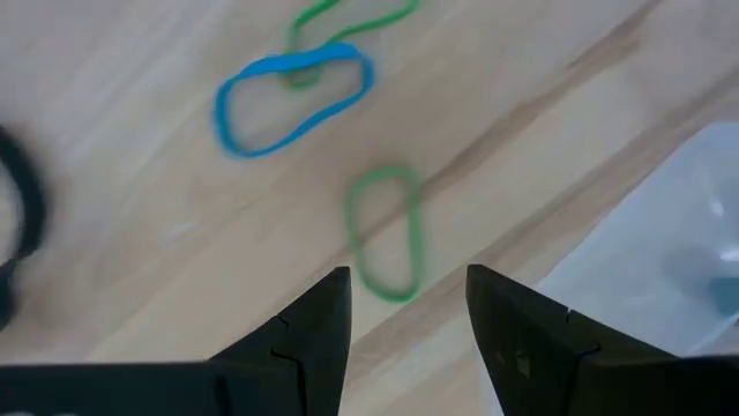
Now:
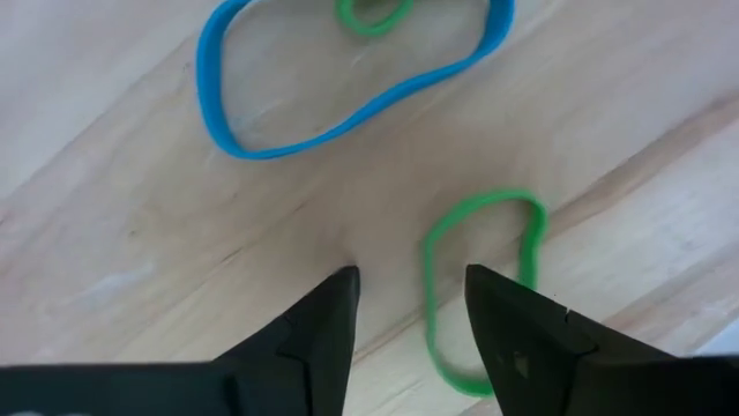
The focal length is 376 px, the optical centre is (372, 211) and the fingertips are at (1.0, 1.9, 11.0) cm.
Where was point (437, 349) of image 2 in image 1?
[366, 273]
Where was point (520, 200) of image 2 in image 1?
[400, 176]
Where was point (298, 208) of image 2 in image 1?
[275, 182]
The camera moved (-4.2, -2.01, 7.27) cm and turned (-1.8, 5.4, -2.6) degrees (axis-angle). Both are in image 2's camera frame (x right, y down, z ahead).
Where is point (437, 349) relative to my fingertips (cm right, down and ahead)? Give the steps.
Same point in image 1: (366, 273)
Lens distortion: small
With the camera's turn undone = (366, 273) rotated by (1.8, -5.4, 2.6) degrees = (328, 260)
Parallax in x = 328 - 437 = -109 px
Pixels from centre = 328 - 372 = -44 px
Depth = (focal length · move right - pixels from centre · move ahead) / parallax = (376 · (-4.2) - (-44) · 7.27) / (-109) = (-1579.2 - (-319.88)) / (-109) = -1259.32 / (-109) = 11.6 cm
Right of the camera = (x - centre x) · depth / focal length = (437 - 372) · 11.6 / 376 = 2.0 cm
Down from the camera = (y - centre y) · depth / focal length = (349 - 211) · 11.6 / 376 = 4.3 cm
Offset = (right, down, depth) - fingertips = (2.0, 4.3, 11.6) - (1.0, 1.9, 11.0) = (1.0, 2.4, 0.6) cm
Is that point where the fingertips would close? no
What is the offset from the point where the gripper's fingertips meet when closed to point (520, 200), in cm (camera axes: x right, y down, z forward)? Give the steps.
Same point in image 1: (400, 176)
Lens distortion: small
With the camera's turn undone = (400, 176) rotated by (1.8, -5.4, 2.6) degrees = (366, 165)
Parallax in x = 366 - 520 = -154 px
Pixels from centre = 366 - 372 = -6 px
Depth = (focal length · move right - pixels from centre · move ahead) / parallax = (376 · (-4.2) - (-6) · 7.27) / (-154) = (-1579.2 - (-43.62)) / (-154) = -1535.58 / (-154) = 10.0 cm
Right of the camera = (x - centre x) · depth / focal length = (520 - 372) · 10.0 / 376 = 3.9 cm
Down from the camera = (y - centre y) · depth / focal length = (200 - 211) · 10.0 / 376 = -0.3 cm
Offset = (right, down, depth) - fingertips = (3.9, -0.3, 10.0) - (1.0, 1.9, 11.0) = (2.9, -2.2, -1.0) cm
Is that point where the fingertips would close? no
